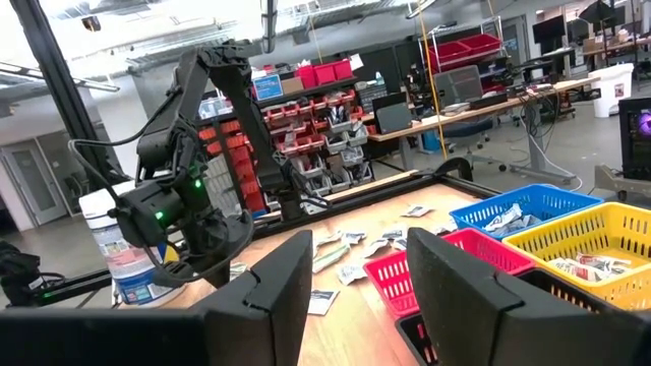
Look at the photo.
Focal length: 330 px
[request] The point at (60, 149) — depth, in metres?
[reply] 4.869
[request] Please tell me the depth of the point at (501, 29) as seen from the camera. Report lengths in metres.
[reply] 4.704
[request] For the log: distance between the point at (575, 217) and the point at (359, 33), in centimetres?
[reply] 501.3
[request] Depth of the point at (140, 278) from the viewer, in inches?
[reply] 21.3
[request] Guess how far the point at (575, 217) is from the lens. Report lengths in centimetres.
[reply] 38.3
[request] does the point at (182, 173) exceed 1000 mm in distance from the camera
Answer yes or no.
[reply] no
